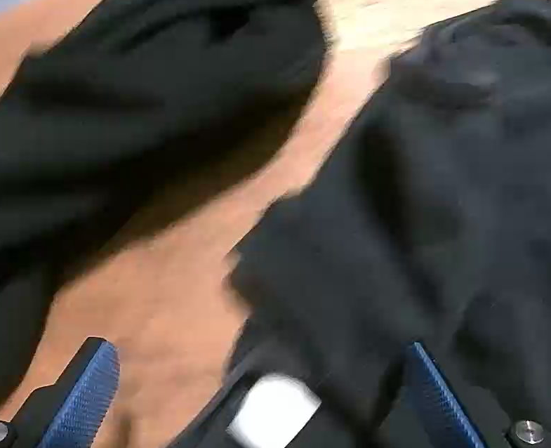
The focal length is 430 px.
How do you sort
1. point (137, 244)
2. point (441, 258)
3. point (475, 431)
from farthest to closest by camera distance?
point (137, 244)
point (441, 258)
point (475, 431)

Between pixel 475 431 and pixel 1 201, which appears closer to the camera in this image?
pixel 475 431

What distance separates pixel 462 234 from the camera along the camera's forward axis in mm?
156

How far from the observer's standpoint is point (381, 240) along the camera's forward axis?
0.17m

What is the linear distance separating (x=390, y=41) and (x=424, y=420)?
0.777ft

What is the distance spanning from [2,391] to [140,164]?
5.34 inches

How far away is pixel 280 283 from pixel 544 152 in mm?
136

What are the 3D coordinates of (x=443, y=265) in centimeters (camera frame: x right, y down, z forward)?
(6.3, 1.6, 15.4)

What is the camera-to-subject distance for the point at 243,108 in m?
0.20

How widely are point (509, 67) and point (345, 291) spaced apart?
155 millimetres

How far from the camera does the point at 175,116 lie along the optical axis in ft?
0.61

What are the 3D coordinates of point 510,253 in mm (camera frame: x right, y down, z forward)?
(96, 12, 157)

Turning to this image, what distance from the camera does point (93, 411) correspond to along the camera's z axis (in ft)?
0.29

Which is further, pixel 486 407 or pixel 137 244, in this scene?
pixel 137 244

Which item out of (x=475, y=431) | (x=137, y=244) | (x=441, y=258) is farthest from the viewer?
(x=137, y=244)

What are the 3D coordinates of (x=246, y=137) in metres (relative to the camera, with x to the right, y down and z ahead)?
(-0.016, -0.046, 0.229)

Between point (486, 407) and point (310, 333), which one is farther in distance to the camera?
point (310, 333)

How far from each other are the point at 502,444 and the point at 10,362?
0.684 ft

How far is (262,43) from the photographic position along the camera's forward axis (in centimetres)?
22.2

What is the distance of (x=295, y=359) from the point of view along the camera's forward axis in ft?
0.51

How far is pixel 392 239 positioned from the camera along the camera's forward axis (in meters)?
0.17

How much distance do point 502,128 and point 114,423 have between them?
226mm

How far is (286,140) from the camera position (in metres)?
0.23
